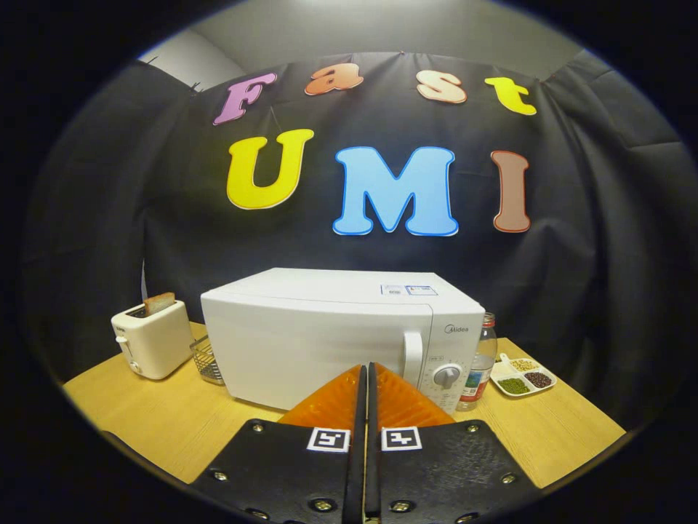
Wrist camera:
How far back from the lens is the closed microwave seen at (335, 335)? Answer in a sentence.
It's 10.9 in away.

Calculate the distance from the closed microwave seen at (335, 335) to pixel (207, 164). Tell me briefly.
Just about 32.9 in.

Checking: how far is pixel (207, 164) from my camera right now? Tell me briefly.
Approximately 27.3 in.

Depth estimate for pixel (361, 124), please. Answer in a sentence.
Its depth is about 24.6 in.

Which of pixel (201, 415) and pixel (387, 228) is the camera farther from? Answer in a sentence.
Pixel (387, 228) is the more distant one.

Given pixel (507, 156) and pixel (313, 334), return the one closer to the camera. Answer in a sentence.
Pixel (313, 334) is closer to the camera.

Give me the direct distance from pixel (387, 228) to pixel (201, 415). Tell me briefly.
Looks like 25.9 in.

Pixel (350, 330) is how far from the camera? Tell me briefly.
Somewhere near 10.8 in.

